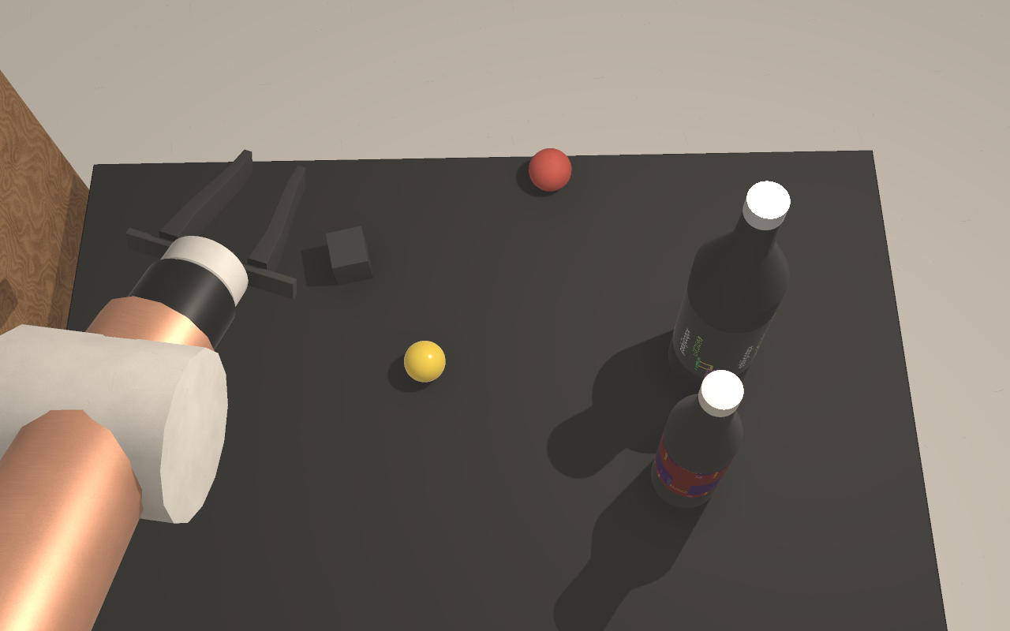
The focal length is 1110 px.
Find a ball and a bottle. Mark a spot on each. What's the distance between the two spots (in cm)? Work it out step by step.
Ball: at (424, 361), depth ≈ 101.8 cm
Bottle: at (699, 442), depth ≈ 84.9 cm
Difference across the image ≈ 22.8 cm
Depth difference = 101.8 − 84.9 = 16.9 cm
Straight-line distance = √(difference across the image² + depth difference²) = √(22.8² + 16.9²) = 28.4 cm
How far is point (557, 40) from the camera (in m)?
2.315
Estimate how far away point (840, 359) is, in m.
1.047
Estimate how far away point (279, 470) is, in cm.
102.0
